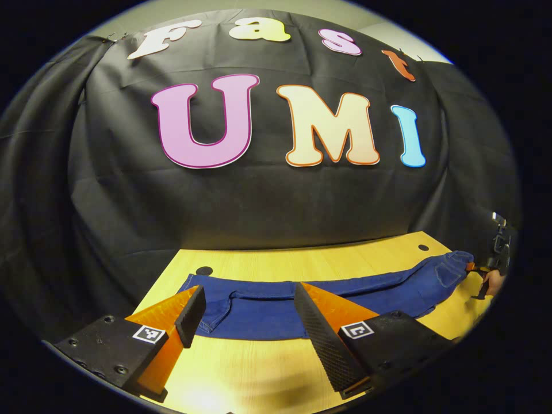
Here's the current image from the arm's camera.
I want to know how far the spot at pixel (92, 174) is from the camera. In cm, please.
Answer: 40.5
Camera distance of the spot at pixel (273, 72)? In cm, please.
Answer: 41.4
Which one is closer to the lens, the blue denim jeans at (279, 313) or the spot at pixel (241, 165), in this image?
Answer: blue denim jeans at (279, 313)
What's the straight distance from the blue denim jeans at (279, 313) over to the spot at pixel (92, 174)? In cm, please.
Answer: 79.4
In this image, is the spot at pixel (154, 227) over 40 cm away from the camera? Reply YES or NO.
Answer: YES
